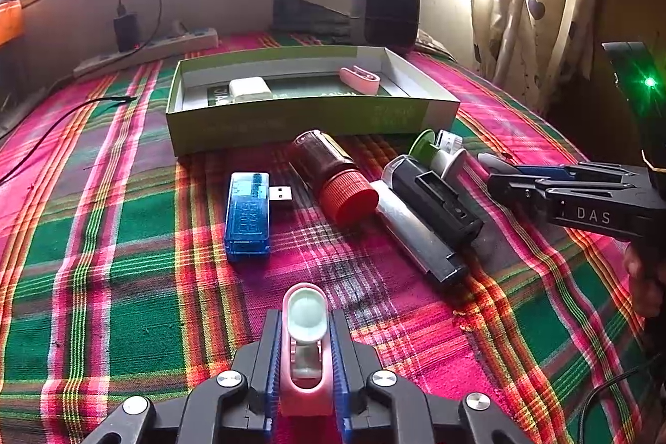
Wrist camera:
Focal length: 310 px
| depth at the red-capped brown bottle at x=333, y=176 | 6.1in. |
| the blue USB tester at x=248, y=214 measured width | 0.9in. |
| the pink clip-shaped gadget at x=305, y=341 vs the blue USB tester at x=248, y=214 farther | The blue USB tester. |
